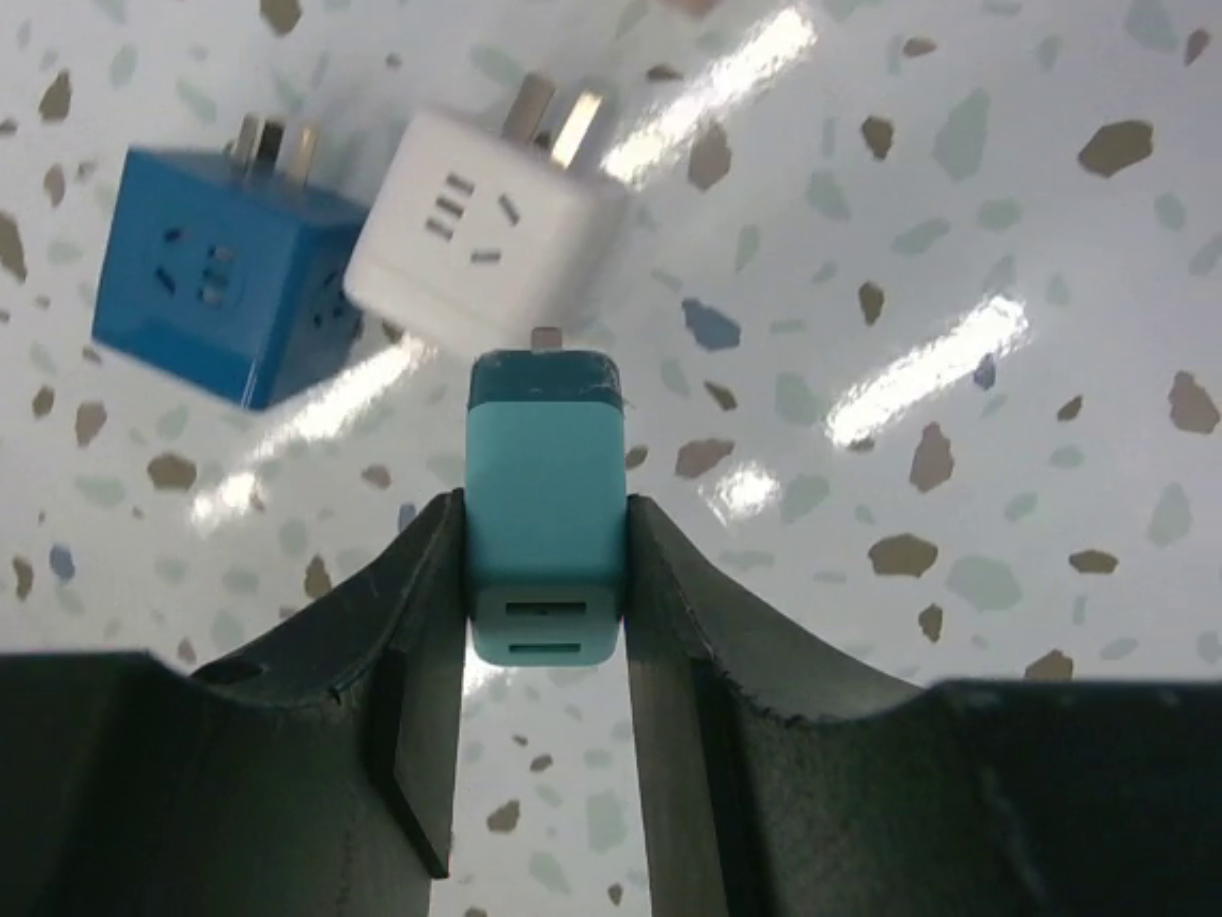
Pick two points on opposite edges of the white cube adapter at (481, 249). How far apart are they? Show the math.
Actual size ≈ 8.0 cm
Opposite edges: (440, 345), (552, 86)
Size in pixels = sqrt((552 - 440)^2 + (345 - 86)^2) = 282 px
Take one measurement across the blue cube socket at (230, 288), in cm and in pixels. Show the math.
Actual size ≈ 7.7 cm
Opposite edges: (208, 393), (261, 150)
Size in pixels = sqrt((261 - 208)^2 + (393 - 150)^2) = 249 px
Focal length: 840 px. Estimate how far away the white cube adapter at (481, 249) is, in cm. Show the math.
Distance = focal length * actual size / size in pixels = 840 * 8.0 / 282 = 23.8 cm
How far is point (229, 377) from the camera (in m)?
0.239
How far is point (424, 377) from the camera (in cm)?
29.2
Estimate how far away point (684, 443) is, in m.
0.281
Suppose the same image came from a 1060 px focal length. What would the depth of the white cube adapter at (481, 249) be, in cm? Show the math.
Distance = focal length * actual size / size in pixels = 1060 * 8.0 / 282 = 30.1 cm
